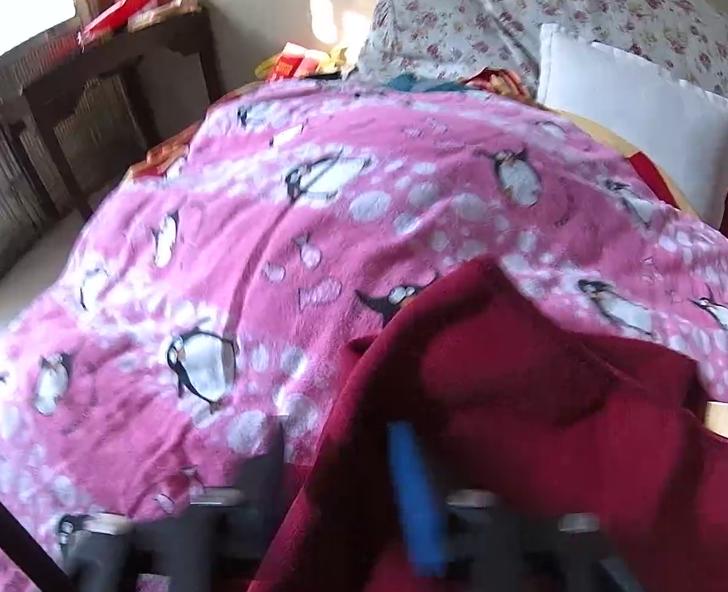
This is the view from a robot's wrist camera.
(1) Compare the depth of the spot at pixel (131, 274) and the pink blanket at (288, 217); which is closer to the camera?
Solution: The pink blanket at (288, 217)
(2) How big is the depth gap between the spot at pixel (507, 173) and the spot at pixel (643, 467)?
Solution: Approximately 12.0 centimetres
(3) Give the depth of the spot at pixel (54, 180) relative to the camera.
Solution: Approximately 142.0 centimetres
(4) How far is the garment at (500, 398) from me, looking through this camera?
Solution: Approximately 11.9 centimetres
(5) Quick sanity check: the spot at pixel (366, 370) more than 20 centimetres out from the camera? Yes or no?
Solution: No
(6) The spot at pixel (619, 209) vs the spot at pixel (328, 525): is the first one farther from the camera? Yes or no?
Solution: Yes
